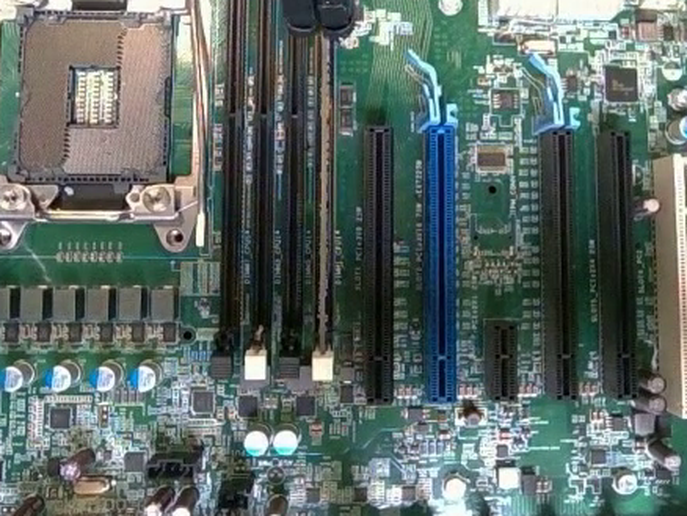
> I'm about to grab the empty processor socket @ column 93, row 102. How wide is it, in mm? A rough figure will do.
49
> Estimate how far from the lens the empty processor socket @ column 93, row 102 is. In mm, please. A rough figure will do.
207
